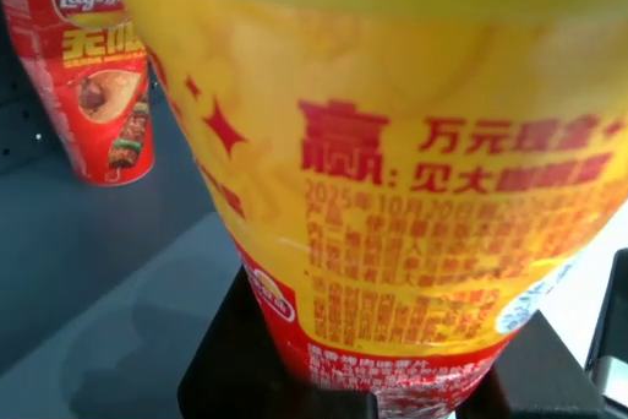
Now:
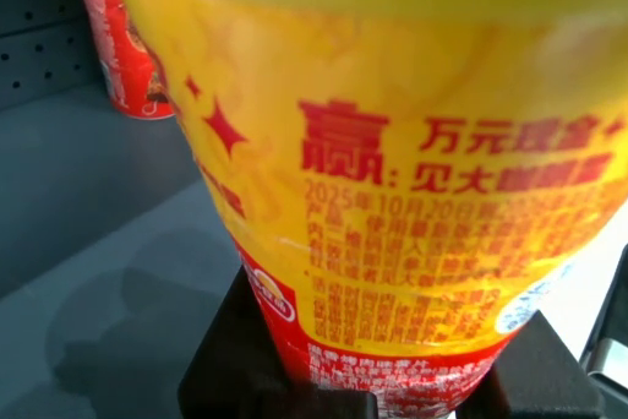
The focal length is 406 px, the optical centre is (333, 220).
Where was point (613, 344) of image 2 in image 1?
[614, 362]
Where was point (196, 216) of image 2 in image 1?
[167, 284]
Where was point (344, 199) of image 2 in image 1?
moved
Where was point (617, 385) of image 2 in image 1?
[619, 404]
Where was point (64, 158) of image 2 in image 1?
[26, 239]
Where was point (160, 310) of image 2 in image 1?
[133, 396]
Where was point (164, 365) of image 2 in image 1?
out of view
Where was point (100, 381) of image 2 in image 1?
out of view
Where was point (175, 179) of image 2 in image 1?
[144, 247]
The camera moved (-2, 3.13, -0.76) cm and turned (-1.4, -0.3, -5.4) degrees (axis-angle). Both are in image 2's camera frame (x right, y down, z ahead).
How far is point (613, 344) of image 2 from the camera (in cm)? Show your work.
Match in image 1: (614, 362)
Lens distortion: small
Without the rotation = (614, 362) rotated by (1.4, 0.3, 5.4) degrees = (601, 377)
Shift in y = 377 - 344 = 33 px
Pixels from centre = 377 - 220 = 157 px
Depth = (focal length * move down - pixels from centre * move ahead) / shift = (406 * 3.13 - 157 * (-0.76)) / 33 = (1270.78 - (-119.32)) / 33 = 1390.1 / 33 = 42.1 cm
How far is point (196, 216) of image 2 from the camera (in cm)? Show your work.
Match in image 1: (167, 284)
Lens distortion: small
Without the rotation = (167, 284) rotated by (1.4, 0.3, 5.4) degrees = (165, 258)
Shift in y = 258 - 216 = 42 px
Pixels from centre = 258 - 220 = 38 px
Depth = (focal length * move down - pixels from centre * move ahead) / shift = (406 * 3.13 - 38 * (-0.76)) / 42 = (1270.78 - (-28.88)) / 42 = 1299.66 / 42 = 30.9 cm
